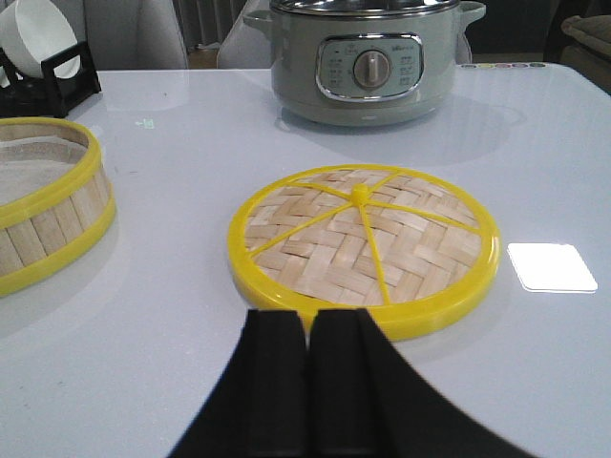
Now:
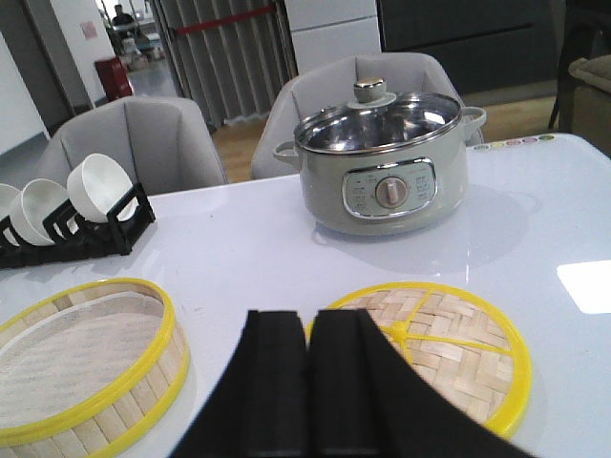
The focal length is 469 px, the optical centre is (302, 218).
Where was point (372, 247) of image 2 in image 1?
[340, 137]
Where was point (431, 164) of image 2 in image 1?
[419, 44]
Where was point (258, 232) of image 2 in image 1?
[215, 113]
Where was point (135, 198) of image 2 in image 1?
[78, 57]
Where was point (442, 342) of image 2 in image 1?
[406, 211]
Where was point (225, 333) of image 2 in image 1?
[161, 196]
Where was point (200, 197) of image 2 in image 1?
[155, 77]
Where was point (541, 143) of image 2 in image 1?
[531, 69]
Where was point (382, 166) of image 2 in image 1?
[365, 36]
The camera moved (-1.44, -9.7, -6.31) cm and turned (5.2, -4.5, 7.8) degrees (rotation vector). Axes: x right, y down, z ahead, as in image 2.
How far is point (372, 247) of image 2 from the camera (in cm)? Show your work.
Same point in image 1: (340, 137)
Lens distortion: small
Corrected for the turn = (340, 137) rotated by (-5.2, 4.5, -7.8) degrees = (368, 173)
Shift in y = 173 - 247 = -74 px
Pixels from centre = 173 - 218 = -45 px
Depth = (focal length * move down - pixels from centre * move ahead) / shift = (469 * (-9.7) - (-45) * (-6.31)) / (-74) = (-4549.3 - 283.95) / (-74) = -4833.25 / (-74) = 65.3 cm
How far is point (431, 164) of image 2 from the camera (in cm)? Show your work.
Same point in image 1: (419, 44)
Lens distortion: small
Corrected for the turn = (419, 44) rotated by (-5.2, 4.5, -7.8) degrees = (433, 71)
Shift in y = 71 - 164 = -93 px
Pixels from centre = 71 - 218 = -147 px
Depth = (focal length * move down - pixels from centre * move ahead) / shift = (469 * (-9.7) - (-147) * (-6.31)) / (-93) = (-4549.3 - 927.57) / (-93) = -5476.87 / (-93) = 58.9 cm
